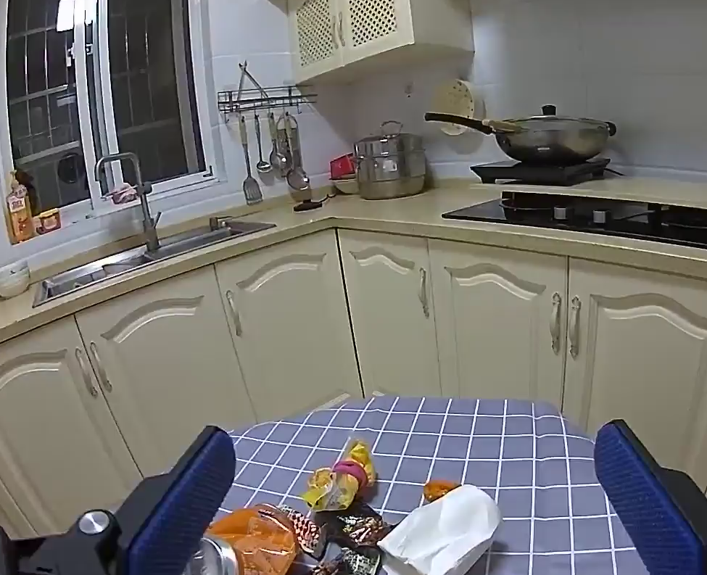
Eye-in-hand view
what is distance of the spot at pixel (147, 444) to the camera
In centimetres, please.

117cm from the camera.

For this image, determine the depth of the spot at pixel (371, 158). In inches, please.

Estimated at 65in.

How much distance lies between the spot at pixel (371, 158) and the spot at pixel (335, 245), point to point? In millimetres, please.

That's roughly 406mm.

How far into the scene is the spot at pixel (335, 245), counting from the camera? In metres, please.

Depth: 1.47m.

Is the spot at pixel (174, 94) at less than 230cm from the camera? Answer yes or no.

Yes.

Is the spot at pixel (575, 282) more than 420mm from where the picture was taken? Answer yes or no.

Yes.

